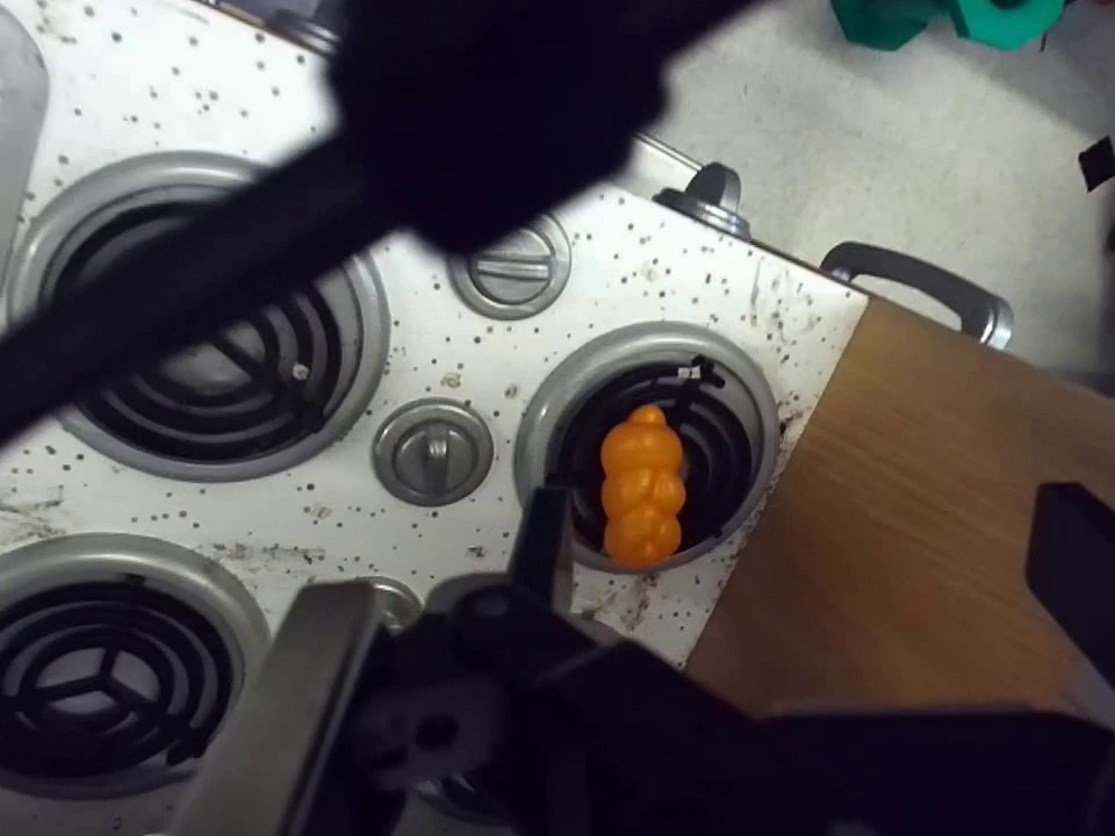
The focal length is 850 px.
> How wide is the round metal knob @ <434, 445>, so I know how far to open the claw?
52 mm
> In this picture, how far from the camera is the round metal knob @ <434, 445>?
377 mm
